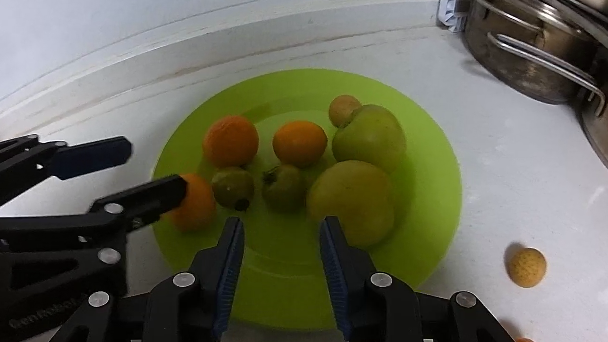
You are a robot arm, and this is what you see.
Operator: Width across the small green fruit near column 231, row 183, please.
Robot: 0.028 m
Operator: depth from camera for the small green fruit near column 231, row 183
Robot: 0.183 m
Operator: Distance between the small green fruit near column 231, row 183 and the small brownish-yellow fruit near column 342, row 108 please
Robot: 0.103 m
